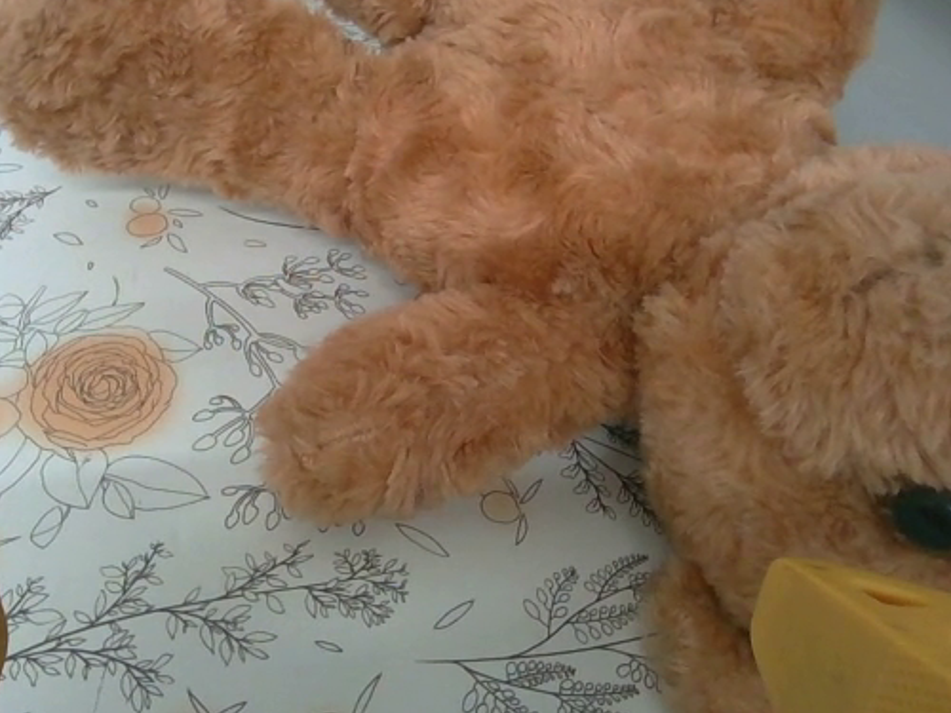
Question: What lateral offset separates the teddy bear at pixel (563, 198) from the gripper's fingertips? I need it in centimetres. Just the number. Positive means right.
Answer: 4

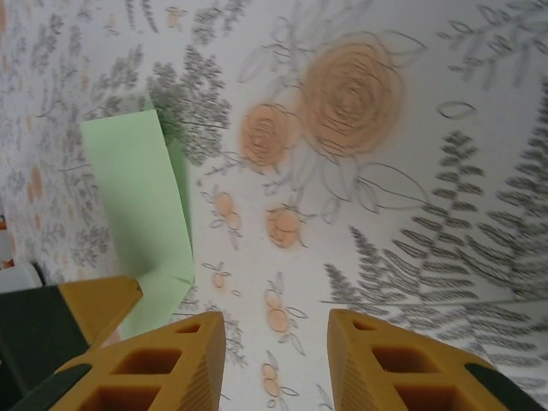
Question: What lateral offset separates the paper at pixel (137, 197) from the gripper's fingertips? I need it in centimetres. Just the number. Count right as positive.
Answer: -8

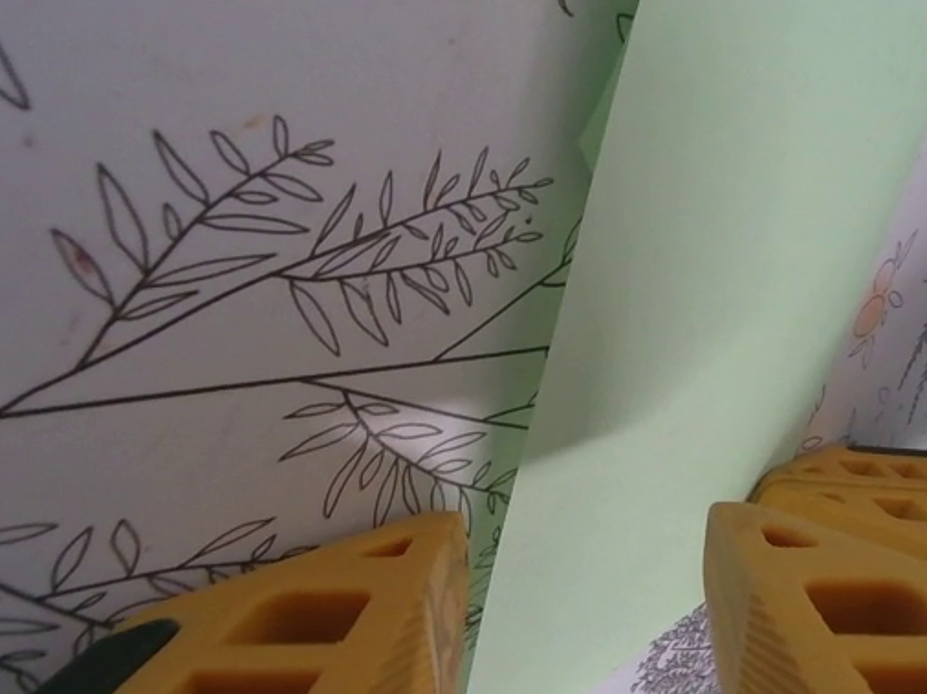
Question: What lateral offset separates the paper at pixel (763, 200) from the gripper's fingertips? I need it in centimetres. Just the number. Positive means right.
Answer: 3

